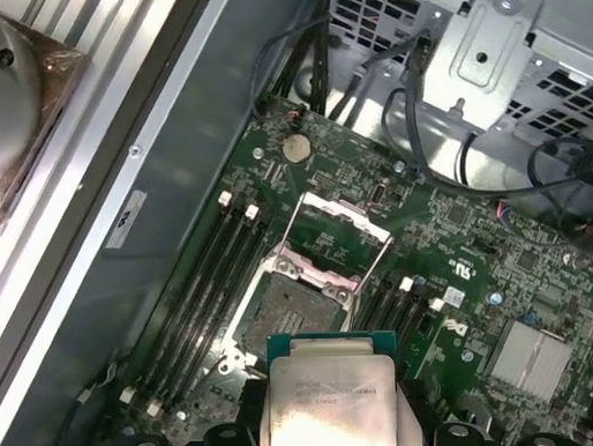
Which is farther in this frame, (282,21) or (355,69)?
(355,69)

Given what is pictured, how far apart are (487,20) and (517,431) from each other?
0.268 m

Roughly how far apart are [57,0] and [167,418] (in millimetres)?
333

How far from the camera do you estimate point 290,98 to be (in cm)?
34.9

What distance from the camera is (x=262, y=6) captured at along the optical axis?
0.828 ft

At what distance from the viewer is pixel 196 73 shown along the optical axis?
0.193 m

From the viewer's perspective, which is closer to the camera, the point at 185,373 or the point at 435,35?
the point at 435,35

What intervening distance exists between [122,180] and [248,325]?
0.552ft

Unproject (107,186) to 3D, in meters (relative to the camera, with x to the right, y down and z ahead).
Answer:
(-0.073, -0.014, 0.179)

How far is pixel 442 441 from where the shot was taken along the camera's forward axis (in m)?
0.105

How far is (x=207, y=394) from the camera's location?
0.320m

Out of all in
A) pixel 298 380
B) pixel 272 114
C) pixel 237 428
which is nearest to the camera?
pixel 237 428

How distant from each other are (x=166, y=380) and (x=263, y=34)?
9.38 inches

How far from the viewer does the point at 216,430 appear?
0.111 meters

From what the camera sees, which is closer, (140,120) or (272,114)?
(140,120)

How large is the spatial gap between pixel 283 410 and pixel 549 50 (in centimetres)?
23.3

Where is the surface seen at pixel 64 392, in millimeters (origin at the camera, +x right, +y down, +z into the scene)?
(-127, 92, 251)

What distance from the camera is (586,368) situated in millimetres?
311

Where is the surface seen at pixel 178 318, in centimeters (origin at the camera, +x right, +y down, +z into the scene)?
(-8.3, 6.7, 32.3)

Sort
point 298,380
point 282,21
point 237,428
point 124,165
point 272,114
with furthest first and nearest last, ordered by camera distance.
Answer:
point 272,114
point 282,21
point 124,165
point 298,380
point 237,428

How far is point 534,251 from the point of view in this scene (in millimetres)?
318

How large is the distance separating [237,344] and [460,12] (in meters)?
0.250

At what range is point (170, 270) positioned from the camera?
1.065 feet
